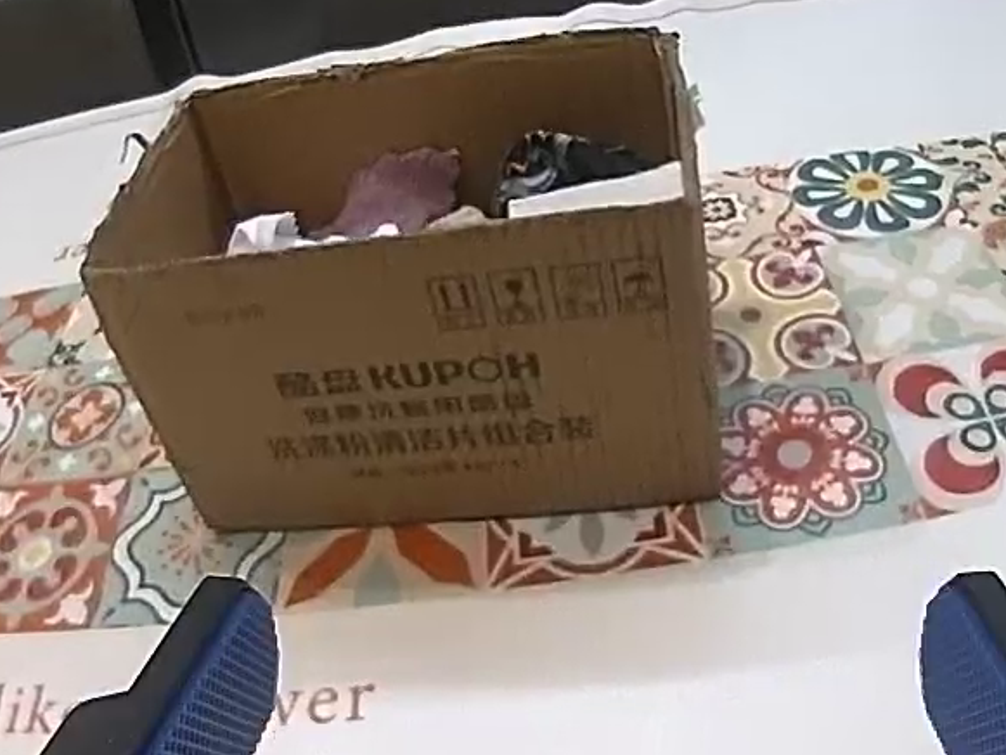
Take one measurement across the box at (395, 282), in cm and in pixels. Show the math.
Actual span ~ 20.8 cm
Edges: (379, 63), (413, 520)
Apparent span = sqrt((413 - 379)**2 + (520 - 63)**2) = 458 px
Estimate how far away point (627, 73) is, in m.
0.47
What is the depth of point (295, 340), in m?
0.39
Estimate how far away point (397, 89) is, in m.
0.48
